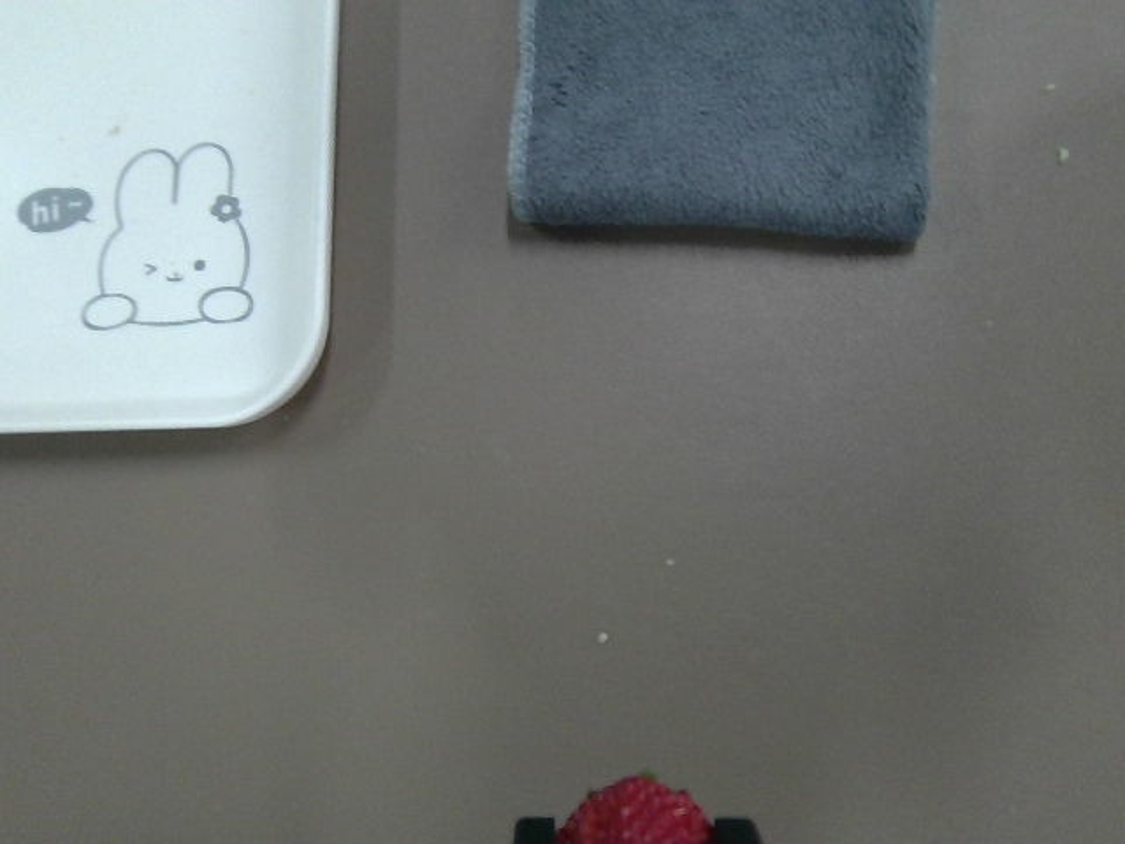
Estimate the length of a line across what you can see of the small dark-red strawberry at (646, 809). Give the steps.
Actual size ~ 2.3 cm
Endpoints: (577, 809), (700, 809)
Size in pixels = 700 - 577 = 123 px
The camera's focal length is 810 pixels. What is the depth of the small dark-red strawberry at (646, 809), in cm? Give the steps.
Depth = focal length * actual size / size in pixels = 810 * 2.3 / 123 = 15.1 cm
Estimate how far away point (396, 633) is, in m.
0.242
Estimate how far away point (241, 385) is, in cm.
26.0
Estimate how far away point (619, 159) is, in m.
0.242
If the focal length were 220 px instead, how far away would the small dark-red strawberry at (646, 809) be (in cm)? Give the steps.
Depth = focal length * actual size / size in pixels = 220 * 2.3 / 123 = 4.1 cm
